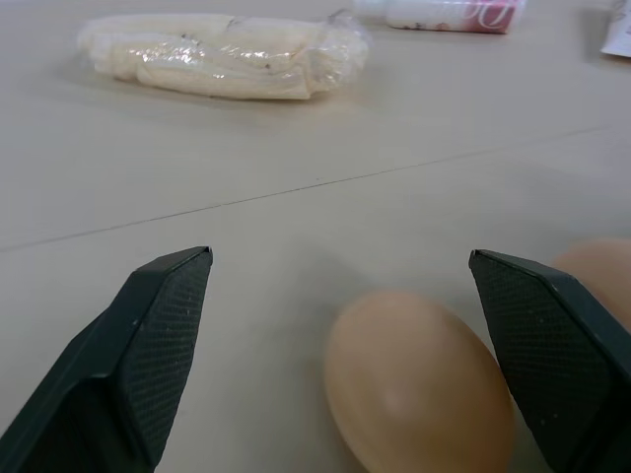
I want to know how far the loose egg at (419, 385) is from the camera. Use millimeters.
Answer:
around 83 mm
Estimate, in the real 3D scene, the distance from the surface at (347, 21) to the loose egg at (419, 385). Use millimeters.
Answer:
around 232 mm
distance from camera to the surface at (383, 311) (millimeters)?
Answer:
around 102 mm
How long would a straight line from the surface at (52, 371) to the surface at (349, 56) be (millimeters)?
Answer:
around 216 mm
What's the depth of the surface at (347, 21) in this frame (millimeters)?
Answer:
around 243 mm
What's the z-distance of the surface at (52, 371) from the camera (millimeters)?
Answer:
around 58 mm
